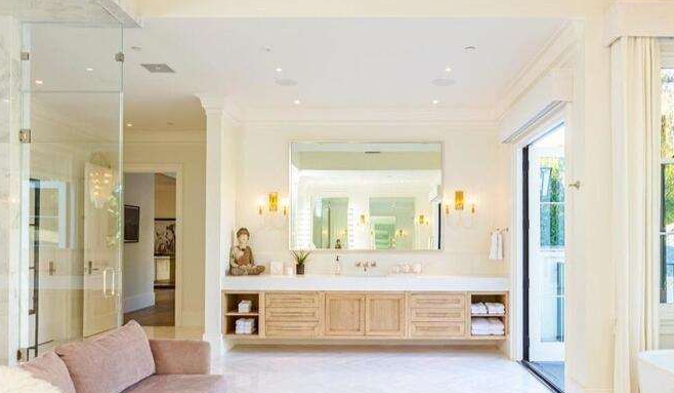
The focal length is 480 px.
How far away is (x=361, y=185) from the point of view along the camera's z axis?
6.10m

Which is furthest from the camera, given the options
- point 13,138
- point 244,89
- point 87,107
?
point 244,89

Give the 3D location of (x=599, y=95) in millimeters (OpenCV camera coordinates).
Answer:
(1899, -717, 3379)

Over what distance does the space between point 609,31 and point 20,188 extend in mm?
4297

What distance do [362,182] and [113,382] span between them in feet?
12.9

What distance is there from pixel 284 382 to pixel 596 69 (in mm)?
3641

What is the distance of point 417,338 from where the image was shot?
207 inches

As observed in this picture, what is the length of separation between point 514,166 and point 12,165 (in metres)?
4.54

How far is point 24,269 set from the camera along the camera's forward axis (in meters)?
3.54

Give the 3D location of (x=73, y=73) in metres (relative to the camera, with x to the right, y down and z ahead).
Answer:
(-2.04, -0.94, 4.04)

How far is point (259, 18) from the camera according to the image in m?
3.77

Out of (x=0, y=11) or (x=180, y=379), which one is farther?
(x=0, y=11)

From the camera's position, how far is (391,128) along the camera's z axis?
240 inches

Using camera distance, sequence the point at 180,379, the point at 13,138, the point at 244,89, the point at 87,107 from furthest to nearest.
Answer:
1. the point at 244,89
2. the point at 87,107
3. the point at 13,138
4. the point at 180,379

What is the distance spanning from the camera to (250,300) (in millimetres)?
5642

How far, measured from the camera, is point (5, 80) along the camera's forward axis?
3.55 m

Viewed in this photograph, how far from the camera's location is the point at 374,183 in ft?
20.0

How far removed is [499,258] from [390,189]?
1580 mm

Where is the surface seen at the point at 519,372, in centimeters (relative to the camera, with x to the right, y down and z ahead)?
(183, 176, 452)

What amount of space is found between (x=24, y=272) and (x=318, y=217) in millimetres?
3259

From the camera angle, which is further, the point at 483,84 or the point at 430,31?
the point at 483,84

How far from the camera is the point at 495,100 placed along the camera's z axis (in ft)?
18.3

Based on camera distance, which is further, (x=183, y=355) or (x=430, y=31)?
(x=430, y=31)
